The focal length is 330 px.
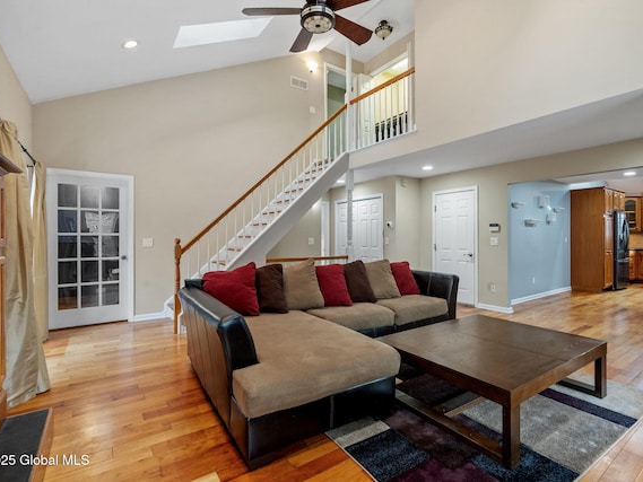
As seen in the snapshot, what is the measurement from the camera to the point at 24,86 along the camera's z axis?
3.62 m

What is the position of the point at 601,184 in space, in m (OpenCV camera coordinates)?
(5.85, -1.18, 6.73)

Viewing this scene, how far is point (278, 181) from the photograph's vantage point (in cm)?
595

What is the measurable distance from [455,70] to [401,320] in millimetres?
2820

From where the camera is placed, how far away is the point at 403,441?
1.86 m

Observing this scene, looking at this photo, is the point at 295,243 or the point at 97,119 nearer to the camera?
the point at 97,119

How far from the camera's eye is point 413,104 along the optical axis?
4495mm

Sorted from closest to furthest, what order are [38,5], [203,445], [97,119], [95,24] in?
1. [203,445]
2. [38,5]
3. [95,24]
4. [97,119]

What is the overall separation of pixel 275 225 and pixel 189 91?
2416mm

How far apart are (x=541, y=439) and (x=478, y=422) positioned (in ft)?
1.10

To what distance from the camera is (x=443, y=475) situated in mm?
1593

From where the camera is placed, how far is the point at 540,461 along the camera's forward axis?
5.46 ft

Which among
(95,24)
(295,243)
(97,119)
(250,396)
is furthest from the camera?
(295,243)

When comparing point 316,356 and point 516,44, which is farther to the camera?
point 516,44

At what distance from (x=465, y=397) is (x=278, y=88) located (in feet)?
18.9

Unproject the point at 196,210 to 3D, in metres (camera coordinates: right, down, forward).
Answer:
(-1.92, -0.47, 5.24)

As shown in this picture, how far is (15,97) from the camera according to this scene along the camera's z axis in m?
3.34

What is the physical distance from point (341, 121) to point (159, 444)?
5252 mm

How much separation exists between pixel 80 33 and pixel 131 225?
94.8 inches

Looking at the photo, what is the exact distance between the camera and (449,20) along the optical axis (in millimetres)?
3749

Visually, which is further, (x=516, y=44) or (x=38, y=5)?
(x=516, y=44)

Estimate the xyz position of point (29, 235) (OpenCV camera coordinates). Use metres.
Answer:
(-2.23, -0.04, 2.67)

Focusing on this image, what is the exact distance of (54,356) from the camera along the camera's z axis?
3.41m
